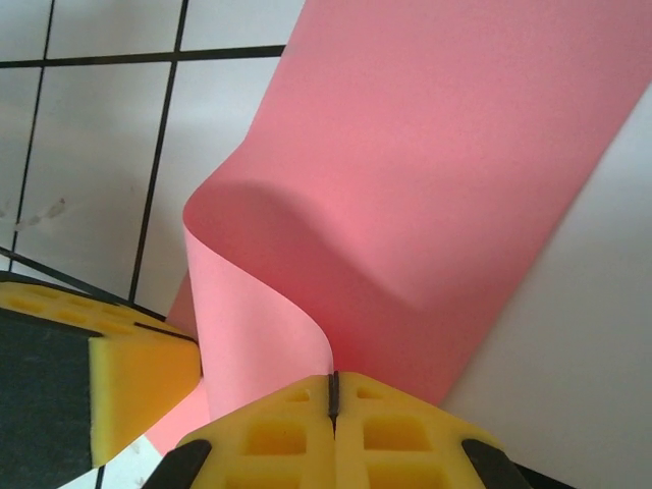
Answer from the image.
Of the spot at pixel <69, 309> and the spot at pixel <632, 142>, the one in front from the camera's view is the spot at pixel <632, 142>.
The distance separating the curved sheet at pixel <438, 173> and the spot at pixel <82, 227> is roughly 15.8 centimeters.
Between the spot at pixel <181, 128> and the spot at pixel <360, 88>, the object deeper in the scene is the spot at pixel <181, 128>.
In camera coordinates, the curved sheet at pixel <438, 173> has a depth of 10.4 centimeters.
